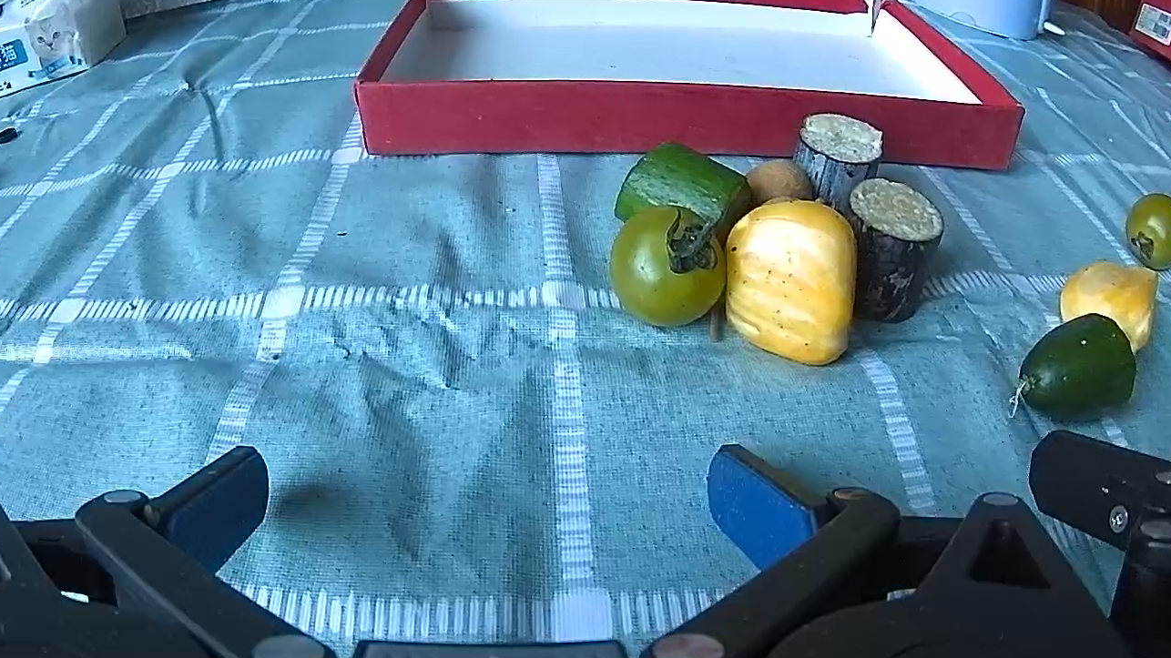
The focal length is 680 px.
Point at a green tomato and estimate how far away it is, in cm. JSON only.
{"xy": [662, 285], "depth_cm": 18.0}
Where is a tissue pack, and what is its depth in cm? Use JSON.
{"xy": [55, 30], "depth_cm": 42.9}
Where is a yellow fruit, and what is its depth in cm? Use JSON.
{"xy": [794, 252], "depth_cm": 17.1}
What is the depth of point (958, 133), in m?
0.250
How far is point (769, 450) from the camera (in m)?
0.158
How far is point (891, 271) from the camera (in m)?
0.180
